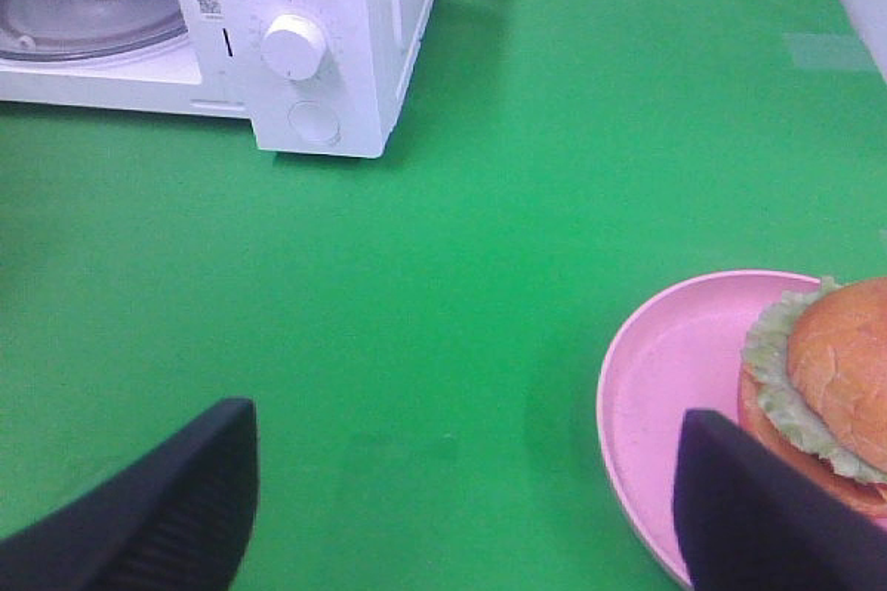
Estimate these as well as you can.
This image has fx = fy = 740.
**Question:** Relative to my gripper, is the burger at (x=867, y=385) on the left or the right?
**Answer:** I'm going with right.

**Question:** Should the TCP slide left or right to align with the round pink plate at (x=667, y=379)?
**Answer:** Should be right.

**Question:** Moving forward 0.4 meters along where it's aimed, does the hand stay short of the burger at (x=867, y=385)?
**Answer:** no

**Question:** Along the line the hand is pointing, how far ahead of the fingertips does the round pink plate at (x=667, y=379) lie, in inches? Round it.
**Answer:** 10 inches more.

